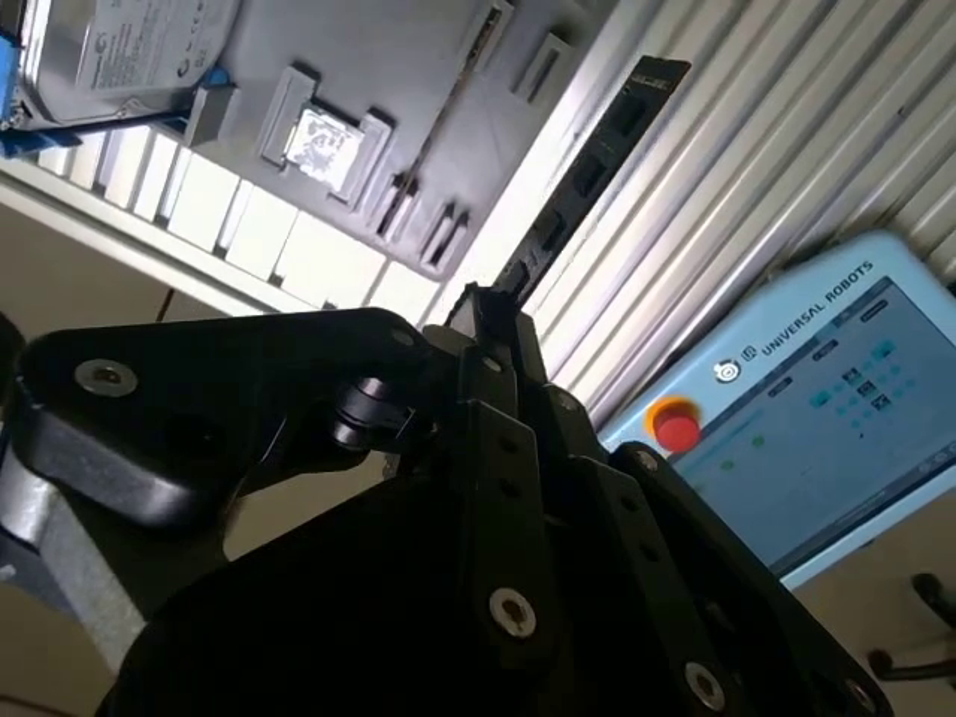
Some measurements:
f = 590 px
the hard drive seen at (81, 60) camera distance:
21.6 cm
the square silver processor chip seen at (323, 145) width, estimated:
3.8 cm
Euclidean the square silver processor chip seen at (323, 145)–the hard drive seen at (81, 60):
13.4 cm
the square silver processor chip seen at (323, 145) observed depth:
33.6 cm
